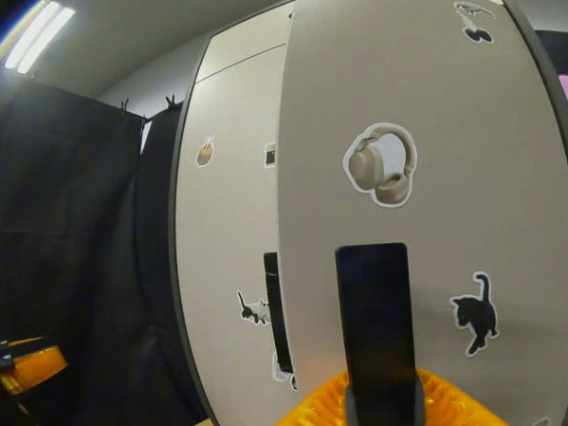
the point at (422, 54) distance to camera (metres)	0.137
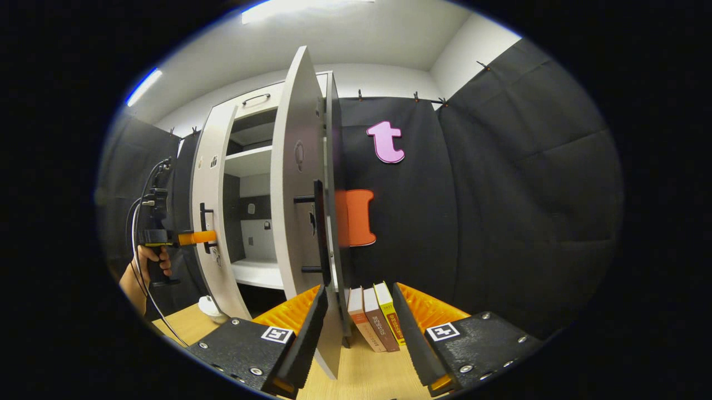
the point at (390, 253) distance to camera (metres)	0.869
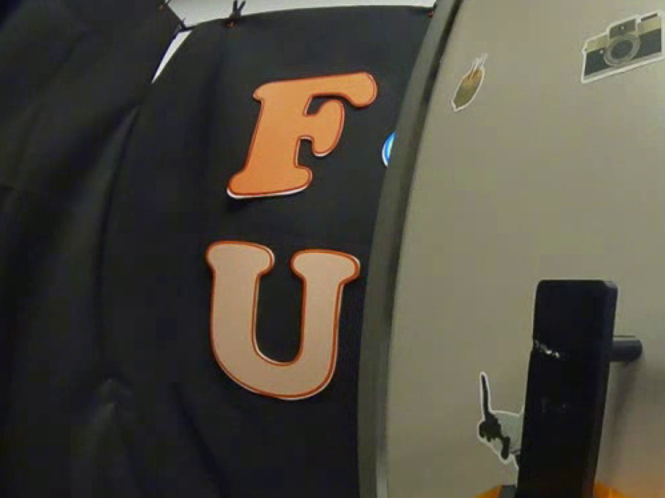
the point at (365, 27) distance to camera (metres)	0.703
